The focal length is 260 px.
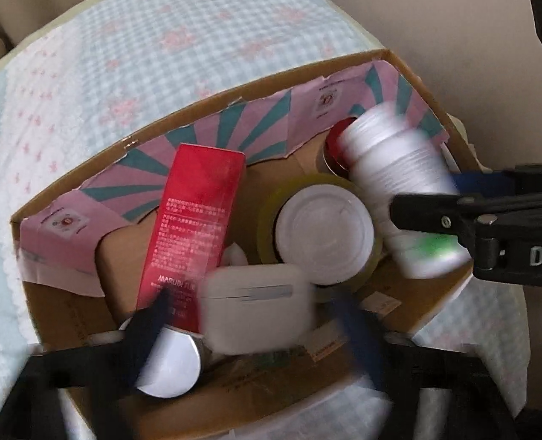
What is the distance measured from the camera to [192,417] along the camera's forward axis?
0.372 feet

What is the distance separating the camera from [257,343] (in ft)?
0.323

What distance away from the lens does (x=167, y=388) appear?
141mm

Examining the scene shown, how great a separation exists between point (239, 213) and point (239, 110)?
0.090 metres

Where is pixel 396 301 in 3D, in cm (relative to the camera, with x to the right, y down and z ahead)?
(7.8, 5.0, 14.2)

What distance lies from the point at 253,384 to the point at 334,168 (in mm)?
161

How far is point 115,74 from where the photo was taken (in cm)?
23.9

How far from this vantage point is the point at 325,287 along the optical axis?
0.165 metres

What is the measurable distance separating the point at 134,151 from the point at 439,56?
518 millimetres

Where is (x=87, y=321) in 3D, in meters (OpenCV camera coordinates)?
(-0.130, 0.073, 0.143)

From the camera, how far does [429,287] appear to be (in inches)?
5.31

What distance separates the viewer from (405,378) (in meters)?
0.056

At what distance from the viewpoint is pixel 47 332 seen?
0.102 m

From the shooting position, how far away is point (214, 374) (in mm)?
163

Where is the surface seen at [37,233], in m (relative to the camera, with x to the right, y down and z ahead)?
(-0.158, 0.009, 0.125)

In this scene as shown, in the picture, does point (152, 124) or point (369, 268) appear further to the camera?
point (369, 268)

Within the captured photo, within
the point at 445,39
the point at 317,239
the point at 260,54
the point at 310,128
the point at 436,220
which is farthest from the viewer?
the point at 445,39

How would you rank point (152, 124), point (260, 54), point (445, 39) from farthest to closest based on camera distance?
1. point (445, 39)
2. point (260, 54)
3. point (152, 124)

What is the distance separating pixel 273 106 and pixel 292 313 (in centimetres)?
12.3

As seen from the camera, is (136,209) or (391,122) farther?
(136,209)

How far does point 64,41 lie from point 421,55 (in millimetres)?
646

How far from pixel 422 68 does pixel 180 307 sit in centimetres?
56.0

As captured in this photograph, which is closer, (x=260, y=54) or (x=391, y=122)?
(x=391, y=122)
